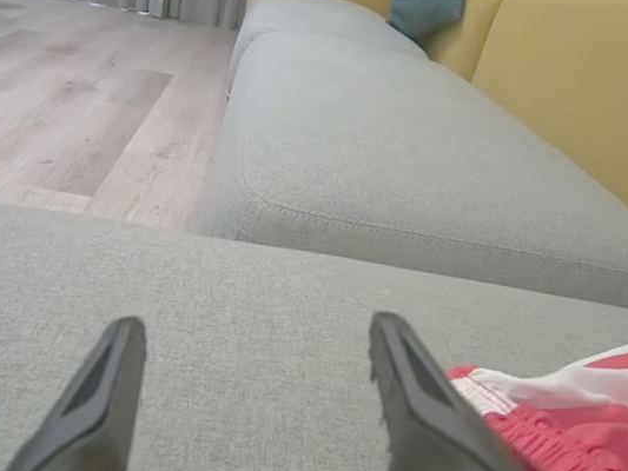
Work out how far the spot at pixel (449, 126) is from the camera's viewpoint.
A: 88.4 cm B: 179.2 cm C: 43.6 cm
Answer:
A: 88.4 cm
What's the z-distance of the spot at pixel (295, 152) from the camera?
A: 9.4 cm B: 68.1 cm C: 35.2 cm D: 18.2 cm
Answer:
B: 68.1 cm
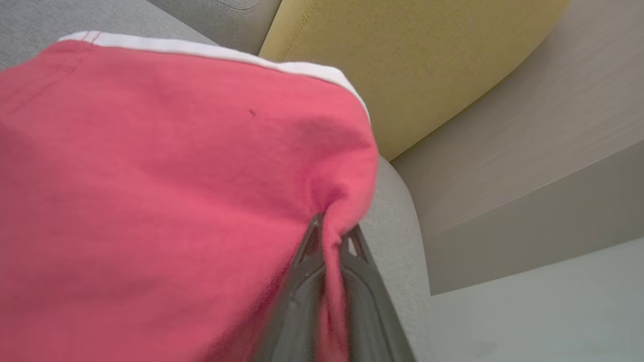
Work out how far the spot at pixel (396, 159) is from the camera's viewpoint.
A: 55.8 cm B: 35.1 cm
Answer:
A: 55.8 cm
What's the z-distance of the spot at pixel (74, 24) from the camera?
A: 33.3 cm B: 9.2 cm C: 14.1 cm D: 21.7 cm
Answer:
D: 21.7 cm
